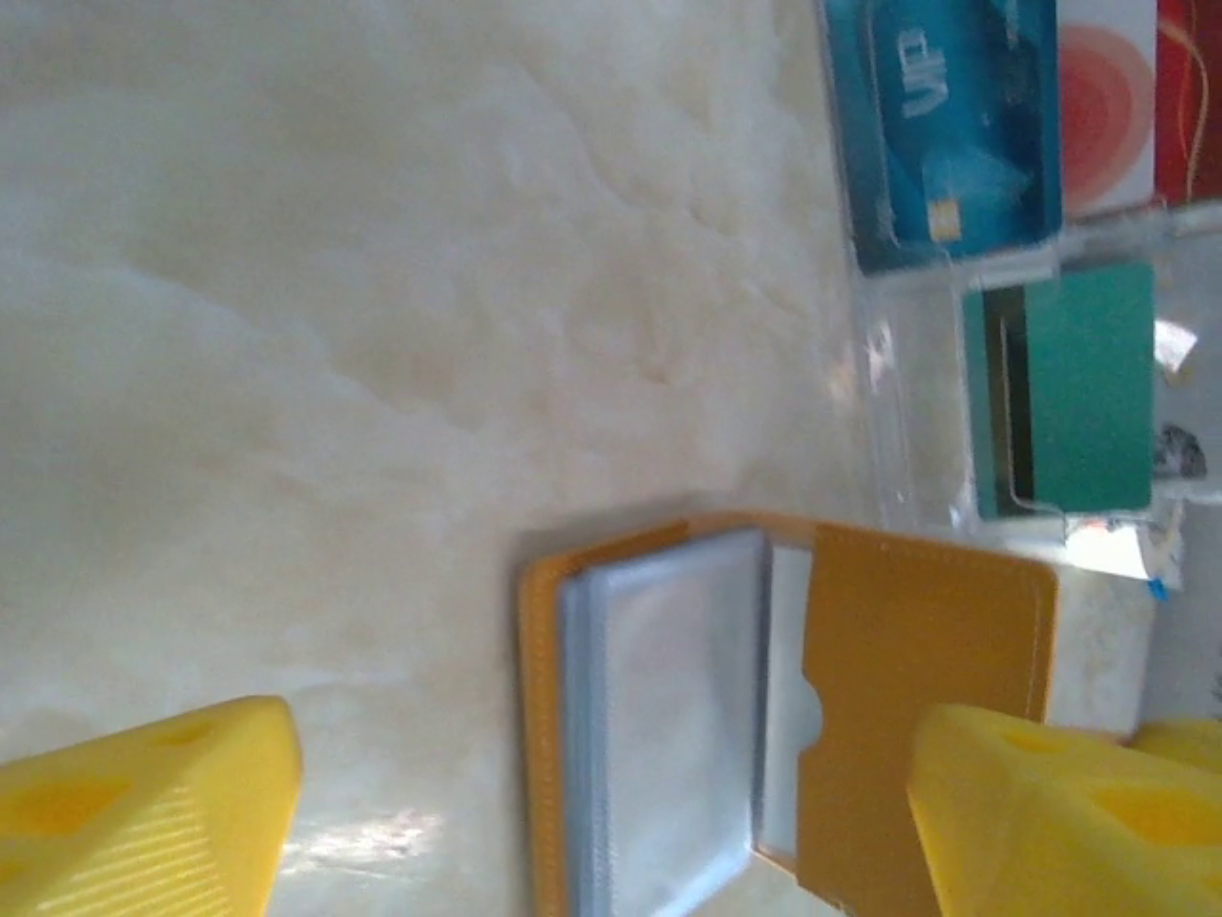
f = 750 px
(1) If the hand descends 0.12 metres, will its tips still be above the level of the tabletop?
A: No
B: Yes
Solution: A: No
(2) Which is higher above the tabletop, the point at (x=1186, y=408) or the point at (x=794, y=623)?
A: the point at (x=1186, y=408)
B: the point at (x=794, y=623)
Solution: A: the point at (x=1186, y=408)
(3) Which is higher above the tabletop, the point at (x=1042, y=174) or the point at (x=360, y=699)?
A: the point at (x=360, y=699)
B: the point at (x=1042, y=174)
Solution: B: the point at (x=1042, y=174)
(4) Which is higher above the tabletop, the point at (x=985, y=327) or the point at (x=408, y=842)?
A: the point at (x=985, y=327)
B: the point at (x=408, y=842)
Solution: A: the point at (x=985, y=327)
